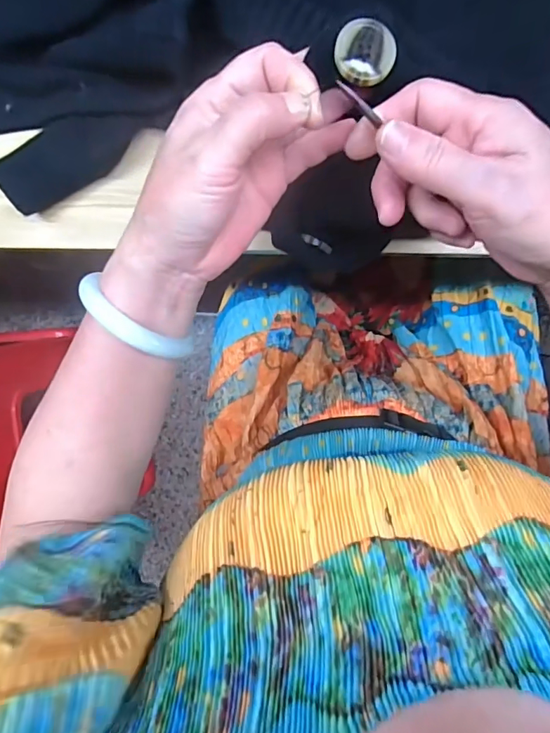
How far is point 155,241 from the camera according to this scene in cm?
22.2

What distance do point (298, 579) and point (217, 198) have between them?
17.2 centimetres

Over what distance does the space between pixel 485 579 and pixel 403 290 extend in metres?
0.56

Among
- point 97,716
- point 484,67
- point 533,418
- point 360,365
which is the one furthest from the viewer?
point 360,365

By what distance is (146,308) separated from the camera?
24.4 centimetres

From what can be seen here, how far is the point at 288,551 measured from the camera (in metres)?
0.22

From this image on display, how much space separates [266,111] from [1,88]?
0.33m

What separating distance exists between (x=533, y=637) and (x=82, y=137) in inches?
17.12

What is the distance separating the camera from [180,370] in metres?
1.13

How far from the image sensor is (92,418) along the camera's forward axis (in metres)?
0.27

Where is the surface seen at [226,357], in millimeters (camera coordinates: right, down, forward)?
(-59, -11, 570)

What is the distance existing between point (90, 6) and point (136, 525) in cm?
35.5

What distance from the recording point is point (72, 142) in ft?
1.26

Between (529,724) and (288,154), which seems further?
(288,154)

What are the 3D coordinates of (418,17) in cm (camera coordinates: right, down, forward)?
(9.3, -22.6, 31.4)

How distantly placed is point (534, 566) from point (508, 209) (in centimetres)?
14.9

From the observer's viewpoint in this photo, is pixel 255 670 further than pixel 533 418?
No

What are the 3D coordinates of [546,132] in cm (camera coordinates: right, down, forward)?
(10.9, -9.4, 19.5)

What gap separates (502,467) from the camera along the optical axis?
0.814 ft

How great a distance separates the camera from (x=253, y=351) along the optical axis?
0.56 m

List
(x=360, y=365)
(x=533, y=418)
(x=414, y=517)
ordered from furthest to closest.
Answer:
(x=360, y=365) → (x=533, y=418) → (x=414, y=517)

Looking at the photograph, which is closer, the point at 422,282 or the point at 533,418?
the point at 533,418

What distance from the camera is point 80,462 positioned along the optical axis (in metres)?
0.27
